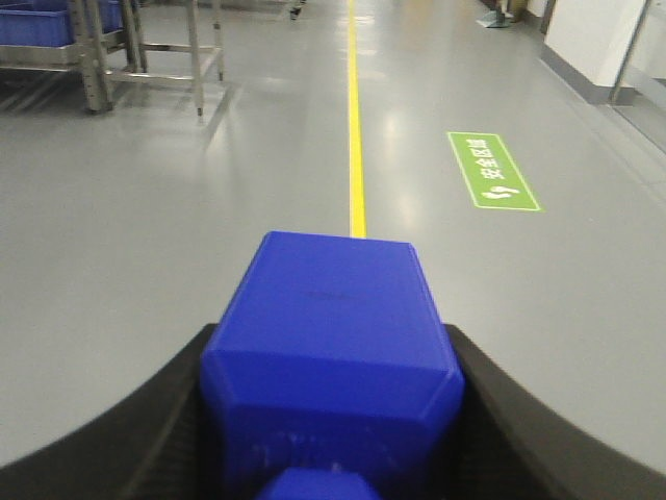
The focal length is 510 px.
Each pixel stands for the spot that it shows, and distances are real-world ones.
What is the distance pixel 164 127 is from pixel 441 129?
4.711 feet

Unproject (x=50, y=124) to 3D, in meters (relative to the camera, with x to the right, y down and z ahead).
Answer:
(-1.380, -0.532, 2.551)

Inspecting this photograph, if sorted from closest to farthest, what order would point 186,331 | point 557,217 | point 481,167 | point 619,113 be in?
point 186,331
point 557,217
point 481,167
point 619,113

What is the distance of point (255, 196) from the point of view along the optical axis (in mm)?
2093

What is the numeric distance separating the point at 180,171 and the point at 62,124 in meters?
0.792

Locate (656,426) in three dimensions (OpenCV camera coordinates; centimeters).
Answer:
(80.4, 48.1, 128.9)

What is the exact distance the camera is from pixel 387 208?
206.8 centimetres

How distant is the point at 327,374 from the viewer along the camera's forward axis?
90 millimetres

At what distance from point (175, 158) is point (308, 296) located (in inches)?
91.98

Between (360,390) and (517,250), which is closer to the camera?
(360,390)

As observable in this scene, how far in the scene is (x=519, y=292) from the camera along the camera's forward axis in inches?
66.47

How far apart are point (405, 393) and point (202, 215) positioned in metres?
1.935

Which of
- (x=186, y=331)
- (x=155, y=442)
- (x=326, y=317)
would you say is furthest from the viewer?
(x=186, y=331)

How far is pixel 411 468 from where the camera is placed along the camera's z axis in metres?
0.090

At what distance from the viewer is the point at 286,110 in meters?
2.871

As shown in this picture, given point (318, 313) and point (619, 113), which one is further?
point (619, 113)

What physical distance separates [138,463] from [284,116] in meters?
2.820

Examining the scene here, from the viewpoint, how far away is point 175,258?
67.94 inches

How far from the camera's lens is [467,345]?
109 mm

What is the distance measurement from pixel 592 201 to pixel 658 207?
27.6 cm

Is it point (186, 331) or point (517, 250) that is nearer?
point (186, 331)

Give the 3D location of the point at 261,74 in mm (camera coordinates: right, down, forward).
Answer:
(-455, -1027, 3349)

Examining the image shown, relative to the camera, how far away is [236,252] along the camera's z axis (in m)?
1.771
